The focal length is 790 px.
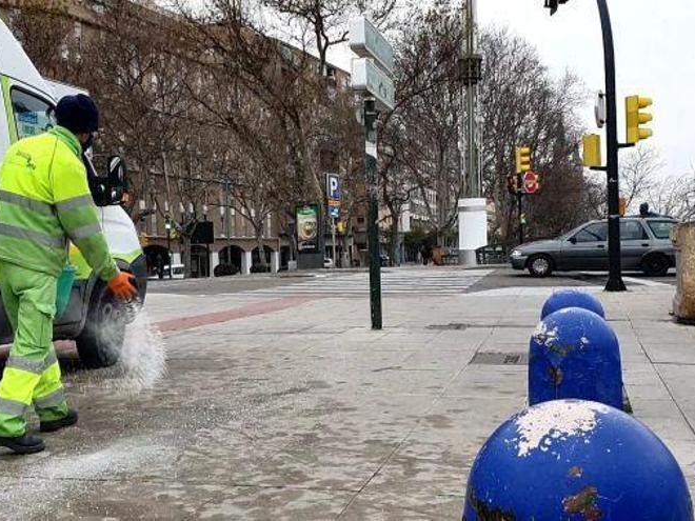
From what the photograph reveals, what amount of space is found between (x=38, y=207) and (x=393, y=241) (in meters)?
54.9

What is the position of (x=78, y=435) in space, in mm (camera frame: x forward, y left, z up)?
(4707, 1575, -1025)

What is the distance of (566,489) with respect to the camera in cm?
150

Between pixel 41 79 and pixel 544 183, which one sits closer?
pixel 41 79

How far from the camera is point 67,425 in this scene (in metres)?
4.88

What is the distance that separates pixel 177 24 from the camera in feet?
107

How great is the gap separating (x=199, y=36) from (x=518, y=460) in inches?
1270

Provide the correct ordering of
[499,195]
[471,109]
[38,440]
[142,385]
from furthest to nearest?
[499,195], [471,109], [142,385], [38,440]

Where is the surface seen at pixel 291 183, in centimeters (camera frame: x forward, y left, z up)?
(4606, 327, 448)

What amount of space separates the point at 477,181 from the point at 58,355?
97.5 ft

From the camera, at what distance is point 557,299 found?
4988 millimetres

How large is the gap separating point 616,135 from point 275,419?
1124 cm

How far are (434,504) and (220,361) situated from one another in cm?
460

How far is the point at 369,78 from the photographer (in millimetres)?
9570

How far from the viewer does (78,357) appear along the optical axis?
320 inches

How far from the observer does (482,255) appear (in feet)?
125

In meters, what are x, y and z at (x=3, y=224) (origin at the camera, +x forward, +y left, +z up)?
(4.41, 1.88, 0.20)

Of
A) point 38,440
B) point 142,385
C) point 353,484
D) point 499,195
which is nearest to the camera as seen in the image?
point 353,484

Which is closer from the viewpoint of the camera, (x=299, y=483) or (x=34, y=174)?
(x=299, y=483)

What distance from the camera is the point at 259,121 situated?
136ft

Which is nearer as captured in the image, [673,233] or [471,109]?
[673,233]

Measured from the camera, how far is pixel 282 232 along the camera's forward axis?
76.7 meters

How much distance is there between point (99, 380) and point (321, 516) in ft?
13.1
